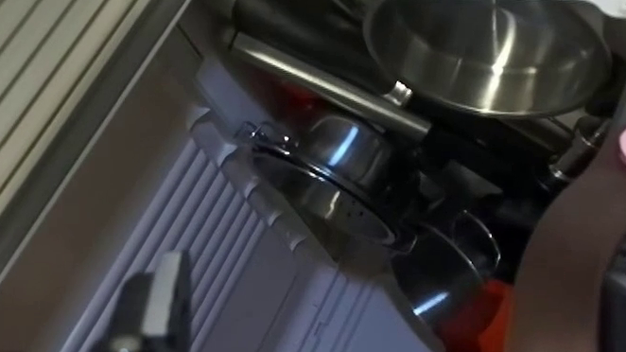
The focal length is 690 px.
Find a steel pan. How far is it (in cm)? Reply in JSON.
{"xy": [481, 61], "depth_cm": 31.7}
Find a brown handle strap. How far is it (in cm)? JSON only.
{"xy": [558, 292], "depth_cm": 15.3}
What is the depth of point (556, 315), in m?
0.150
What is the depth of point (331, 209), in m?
0.428
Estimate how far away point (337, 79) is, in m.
0.359
